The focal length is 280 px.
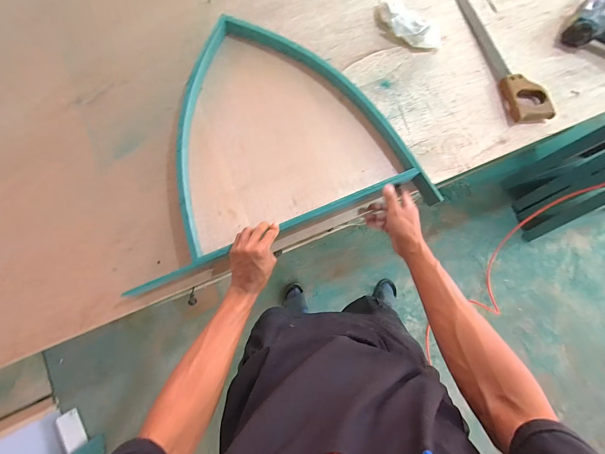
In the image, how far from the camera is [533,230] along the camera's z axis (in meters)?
1.409

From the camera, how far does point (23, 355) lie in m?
0.557

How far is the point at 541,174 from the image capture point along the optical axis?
126.6 cm

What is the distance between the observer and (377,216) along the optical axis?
0.589m

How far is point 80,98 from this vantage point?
61.6 cm

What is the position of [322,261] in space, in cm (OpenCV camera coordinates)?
(10.1, 17.3, 139.5)

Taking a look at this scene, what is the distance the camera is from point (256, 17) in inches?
27.38

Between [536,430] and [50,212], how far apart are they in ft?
2.760

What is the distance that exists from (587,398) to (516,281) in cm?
56.3

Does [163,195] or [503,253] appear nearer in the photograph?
[163,195]

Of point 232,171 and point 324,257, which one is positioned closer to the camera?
point 232,171

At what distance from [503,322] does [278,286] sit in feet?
3.620

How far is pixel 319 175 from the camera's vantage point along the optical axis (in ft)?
2.011

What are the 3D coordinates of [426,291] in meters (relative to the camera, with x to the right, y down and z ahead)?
(0.198, 0.104, 0.452)

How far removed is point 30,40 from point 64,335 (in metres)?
0.650

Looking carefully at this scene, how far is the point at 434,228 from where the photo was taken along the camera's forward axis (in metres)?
1.449

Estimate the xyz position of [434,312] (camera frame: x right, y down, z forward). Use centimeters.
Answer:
(20.0, 13.1, 42.7)

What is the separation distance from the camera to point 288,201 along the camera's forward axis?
59.6 centimetres

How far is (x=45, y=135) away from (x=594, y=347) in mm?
2227

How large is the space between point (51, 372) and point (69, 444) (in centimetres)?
31.3

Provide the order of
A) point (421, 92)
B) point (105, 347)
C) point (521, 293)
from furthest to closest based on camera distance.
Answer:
point (521, 293)
point (105, 347)
point (421, 92)

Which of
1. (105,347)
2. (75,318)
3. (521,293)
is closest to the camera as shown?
(75,318)

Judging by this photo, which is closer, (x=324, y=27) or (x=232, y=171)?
(x=232, y=171)
